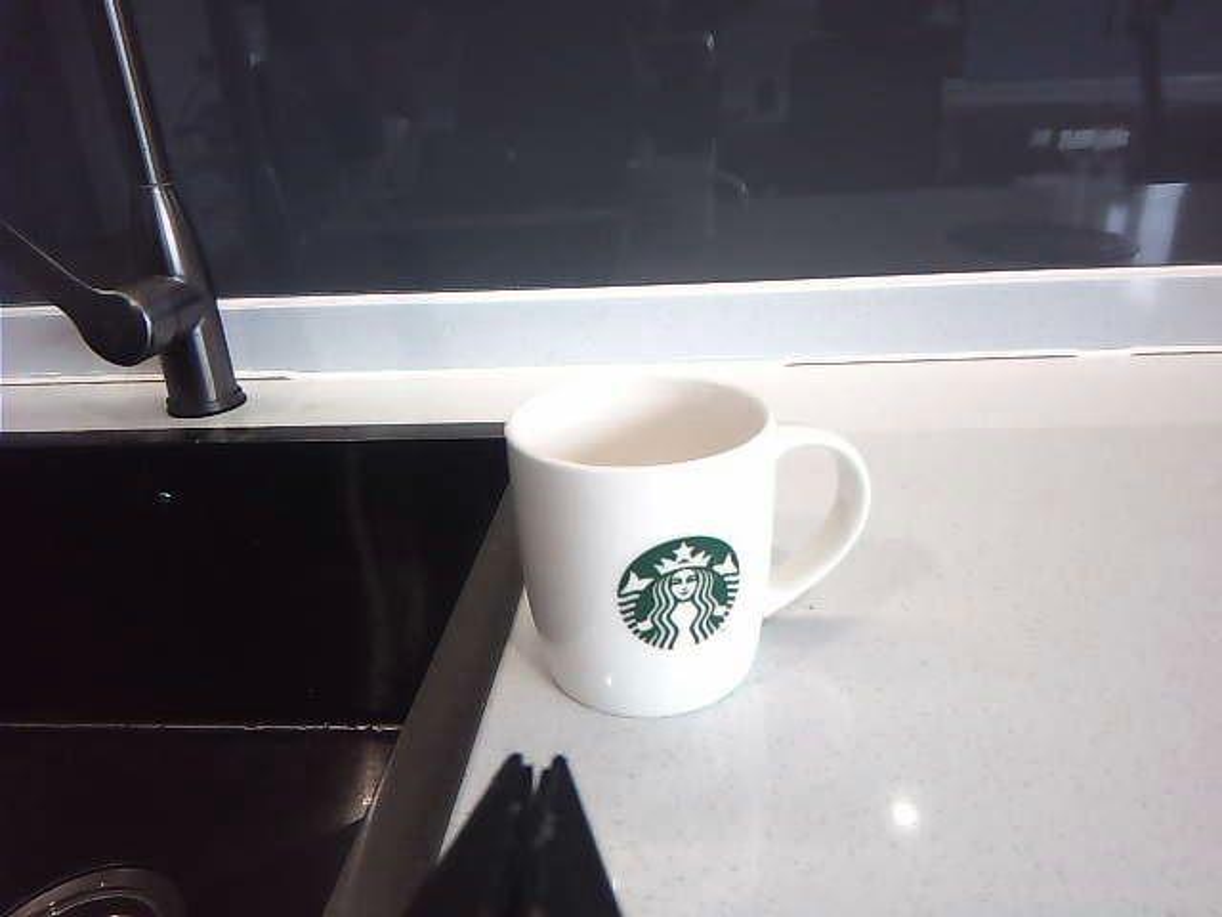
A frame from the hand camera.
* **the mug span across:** 12.0cm
